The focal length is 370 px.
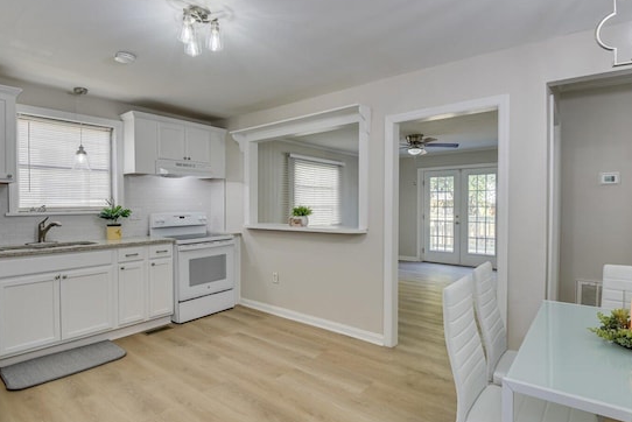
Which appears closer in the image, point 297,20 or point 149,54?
point 297,20

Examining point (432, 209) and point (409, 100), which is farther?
point (432, 209)

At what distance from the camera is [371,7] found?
2160 mm

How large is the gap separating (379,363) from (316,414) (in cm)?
91

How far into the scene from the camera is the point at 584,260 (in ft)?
11.2

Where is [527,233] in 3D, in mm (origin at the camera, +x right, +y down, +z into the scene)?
(1499, 162, 2741)

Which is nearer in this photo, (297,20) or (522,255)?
(297,20)

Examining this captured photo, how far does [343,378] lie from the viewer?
9.05ft

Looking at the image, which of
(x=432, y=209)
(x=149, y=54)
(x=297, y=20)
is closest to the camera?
(x=297, y=20)

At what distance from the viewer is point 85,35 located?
239 cm

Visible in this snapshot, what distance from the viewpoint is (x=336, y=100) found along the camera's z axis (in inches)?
147

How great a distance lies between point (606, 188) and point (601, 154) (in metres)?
0.29

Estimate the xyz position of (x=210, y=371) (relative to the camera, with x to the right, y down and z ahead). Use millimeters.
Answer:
(-815, 1235, 2821)

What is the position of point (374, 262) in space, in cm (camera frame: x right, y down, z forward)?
(54, 48, 349)

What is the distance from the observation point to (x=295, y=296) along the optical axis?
13.4 ft

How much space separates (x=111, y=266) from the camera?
3322 millimetres

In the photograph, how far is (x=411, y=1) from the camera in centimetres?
210

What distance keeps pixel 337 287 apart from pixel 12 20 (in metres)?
3.24

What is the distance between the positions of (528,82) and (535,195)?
2.63 ft

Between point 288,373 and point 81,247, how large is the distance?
204 cm

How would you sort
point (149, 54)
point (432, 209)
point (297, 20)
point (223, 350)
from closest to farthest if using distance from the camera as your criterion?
1. point (297, 20)
2. point (149, 54)
3. point (223, 350)
4. point (432, 209)

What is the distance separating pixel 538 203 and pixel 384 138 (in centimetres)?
132

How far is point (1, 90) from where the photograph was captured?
9.34 feet
